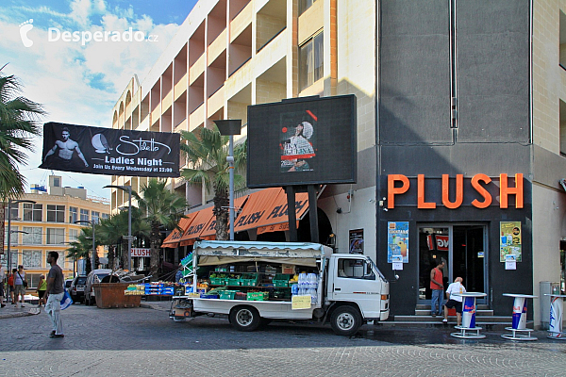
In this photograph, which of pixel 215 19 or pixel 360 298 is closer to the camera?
pixel 360 298

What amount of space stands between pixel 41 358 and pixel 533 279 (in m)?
13.4

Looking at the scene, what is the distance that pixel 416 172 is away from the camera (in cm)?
1745

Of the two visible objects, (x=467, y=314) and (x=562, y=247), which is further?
(x=562, y=247)

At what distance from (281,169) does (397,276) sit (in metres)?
4.79

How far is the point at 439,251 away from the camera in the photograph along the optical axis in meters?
17.6

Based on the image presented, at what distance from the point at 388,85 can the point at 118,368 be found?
39.9 feet

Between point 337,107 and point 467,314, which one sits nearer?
point 467,314

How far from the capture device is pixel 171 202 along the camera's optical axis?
35938 millimetres

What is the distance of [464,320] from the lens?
1434 cm

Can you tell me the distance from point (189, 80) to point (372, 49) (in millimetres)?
24257

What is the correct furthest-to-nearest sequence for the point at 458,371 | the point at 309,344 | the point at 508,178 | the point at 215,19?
the point at 215,19, the point at 508,178, the point at 309,344, the point at 458,371

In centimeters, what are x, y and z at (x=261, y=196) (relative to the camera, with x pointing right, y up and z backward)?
(-91, -34, -2477)

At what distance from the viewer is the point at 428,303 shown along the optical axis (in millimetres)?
17266

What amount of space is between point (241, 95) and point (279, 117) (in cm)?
1338

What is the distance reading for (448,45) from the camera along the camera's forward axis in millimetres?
17750

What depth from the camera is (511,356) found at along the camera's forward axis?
449 inches

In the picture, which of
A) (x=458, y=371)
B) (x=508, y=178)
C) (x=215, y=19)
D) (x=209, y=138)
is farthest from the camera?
(x=215, y=19)

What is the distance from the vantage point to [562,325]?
53.2ft

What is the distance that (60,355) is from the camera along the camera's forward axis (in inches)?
409

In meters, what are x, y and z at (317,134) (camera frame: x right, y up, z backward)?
(1.04, 1.64, -17.45)

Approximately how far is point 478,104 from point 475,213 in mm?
3345

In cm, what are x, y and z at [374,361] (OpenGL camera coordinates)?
(166, -313, -1041)
